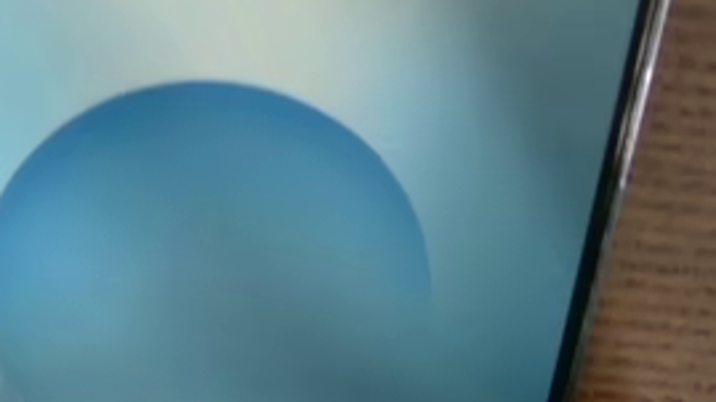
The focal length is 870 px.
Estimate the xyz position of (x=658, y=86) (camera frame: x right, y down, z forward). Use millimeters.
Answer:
(28, -11, 88)

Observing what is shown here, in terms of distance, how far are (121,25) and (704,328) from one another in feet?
0.224

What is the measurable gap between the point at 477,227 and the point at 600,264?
14mm

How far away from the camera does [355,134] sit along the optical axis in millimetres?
82

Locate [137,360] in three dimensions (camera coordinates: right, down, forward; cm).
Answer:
(-2.3, 1.6, 8.6)

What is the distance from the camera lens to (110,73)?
7.6 centimetres

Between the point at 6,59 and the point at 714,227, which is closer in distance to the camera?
the point at 6,59

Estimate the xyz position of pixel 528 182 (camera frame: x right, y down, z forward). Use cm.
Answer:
(1.6, -0.2, 8.7)

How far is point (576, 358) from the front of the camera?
3.76 inches

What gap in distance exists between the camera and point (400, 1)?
7.9 centimetres

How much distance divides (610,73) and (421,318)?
0.097ft

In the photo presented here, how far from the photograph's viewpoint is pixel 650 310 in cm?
9.6

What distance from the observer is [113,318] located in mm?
84

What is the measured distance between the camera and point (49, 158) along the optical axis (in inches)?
3.06

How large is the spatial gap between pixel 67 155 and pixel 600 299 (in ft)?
0.185

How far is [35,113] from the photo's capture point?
0.250 ft

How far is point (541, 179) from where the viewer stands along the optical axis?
87 millimetres

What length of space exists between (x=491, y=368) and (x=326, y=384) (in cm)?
1.7

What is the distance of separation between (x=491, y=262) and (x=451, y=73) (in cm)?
2.0

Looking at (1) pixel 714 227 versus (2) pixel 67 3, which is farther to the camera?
(1) pixel 714 227
